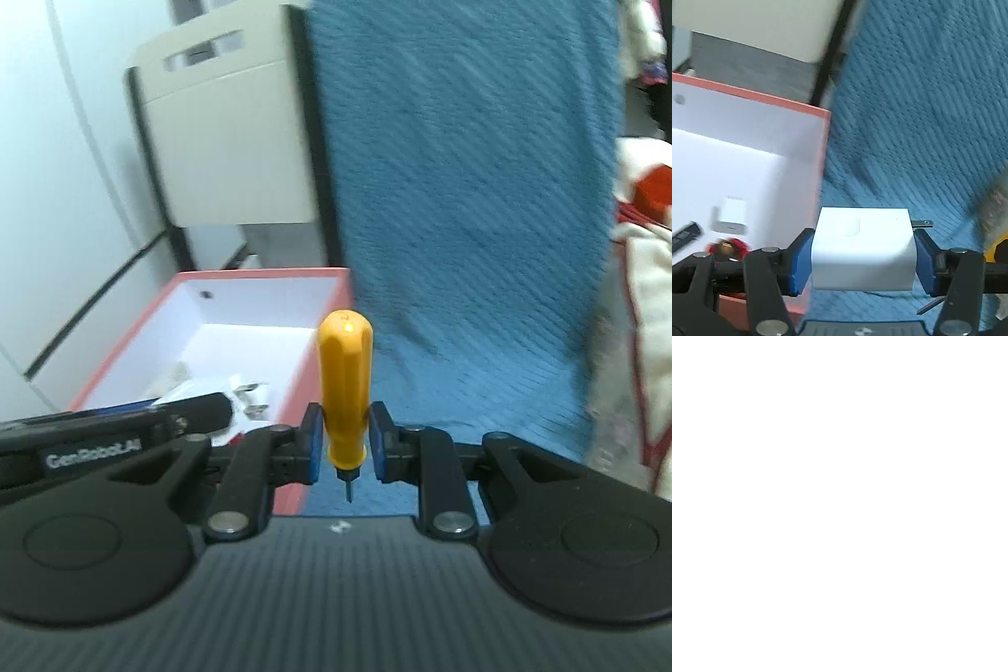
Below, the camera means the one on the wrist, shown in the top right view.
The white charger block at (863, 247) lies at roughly 5 in from the camera.
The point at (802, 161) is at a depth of 23 in.
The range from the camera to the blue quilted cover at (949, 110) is 20 in.
